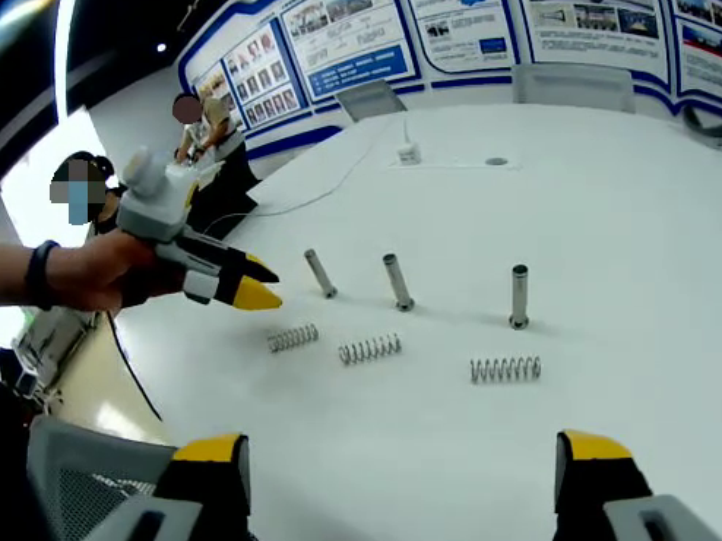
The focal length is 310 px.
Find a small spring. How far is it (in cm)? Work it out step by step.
Pixel: (373, 348)
Endpoints: (339, 356), (399, 342)
Apparent span = sqrt((399 - 339)**2 + (356 - 342)**2) = 62 px
Physical span ~ 5.4 cm
Depth = focal length * physical span / apparent span = 310 * 5.4 / 62 = 27.0 cm
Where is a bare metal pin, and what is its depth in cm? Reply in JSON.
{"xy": [312, 256], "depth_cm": 29.2}
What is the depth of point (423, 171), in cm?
52.4
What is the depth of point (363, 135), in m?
0.895
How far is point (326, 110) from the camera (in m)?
2.456
